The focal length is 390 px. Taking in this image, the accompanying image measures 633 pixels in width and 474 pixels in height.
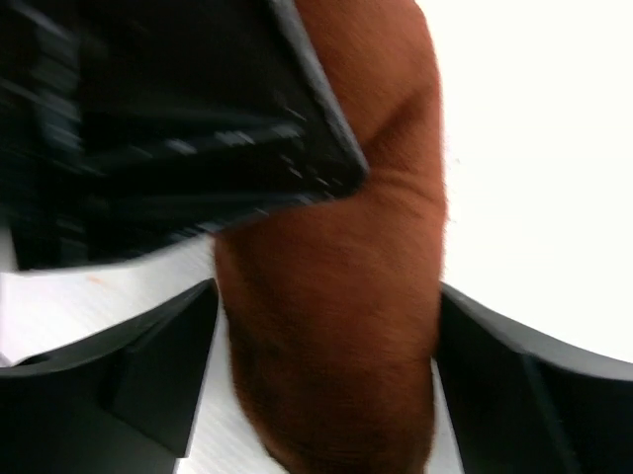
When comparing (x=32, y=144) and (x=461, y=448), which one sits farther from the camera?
(x=461, y=448)

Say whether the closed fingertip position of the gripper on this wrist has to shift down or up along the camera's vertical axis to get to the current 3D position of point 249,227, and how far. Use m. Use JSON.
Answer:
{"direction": "up", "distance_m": 0.022}

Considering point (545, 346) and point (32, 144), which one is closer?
point (32, 144)

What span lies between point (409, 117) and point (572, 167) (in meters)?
0.08

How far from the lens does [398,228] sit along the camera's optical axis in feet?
0.36

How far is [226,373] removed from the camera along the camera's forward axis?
0.535 feet

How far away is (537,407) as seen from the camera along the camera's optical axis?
72mm

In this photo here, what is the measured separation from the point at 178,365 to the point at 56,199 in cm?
6.3

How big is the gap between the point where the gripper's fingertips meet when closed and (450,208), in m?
0.06

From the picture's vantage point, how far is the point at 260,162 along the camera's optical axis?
0.09m

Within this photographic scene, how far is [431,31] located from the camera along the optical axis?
15.3 centimetres

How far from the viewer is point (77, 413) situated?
0.215ft

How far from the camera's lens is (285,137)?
0.278 ft

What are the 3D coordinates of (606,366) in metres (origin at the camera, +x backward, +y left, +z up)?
(-0.076, -0.056, -0.024)

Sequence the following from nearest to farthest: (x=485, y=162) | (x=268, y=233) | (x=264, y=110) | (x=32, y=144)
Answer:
(x=32, y=144)
(x=264, y=110)
(x=268, y=233)
(x=485, y=162)

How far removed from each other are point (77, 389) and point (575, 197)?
16.9cm

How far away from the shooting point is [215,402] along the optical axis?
0.538 feet

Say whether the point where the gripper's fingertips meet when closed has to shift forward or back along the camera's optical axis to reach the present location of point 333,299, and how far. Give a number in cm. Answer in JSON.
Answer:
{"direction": "back", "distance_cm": 4.1}

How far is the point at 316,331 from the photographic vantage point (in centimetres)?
10.9

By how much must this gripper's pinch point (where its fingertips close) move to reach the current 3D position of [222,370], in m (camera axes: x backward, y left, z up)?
(-0.014, 0.042, -0.036)

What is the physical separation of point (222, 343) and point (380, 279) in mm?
85

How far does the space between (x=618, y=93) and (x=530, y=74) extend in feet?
0.11

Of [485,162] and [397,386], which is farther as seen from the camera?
[485,162]

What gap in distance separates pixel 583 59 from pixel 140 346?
0.18 meters

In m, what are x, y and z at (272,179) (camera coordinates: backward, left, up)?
(-0.091, 0.012, 0.015)

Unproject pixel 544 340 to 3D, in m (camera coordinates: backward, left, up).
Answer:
(-0.093, -0.053, -0.023)

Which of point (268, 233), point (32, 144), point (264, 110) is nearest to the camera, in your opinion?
point (32, 144)
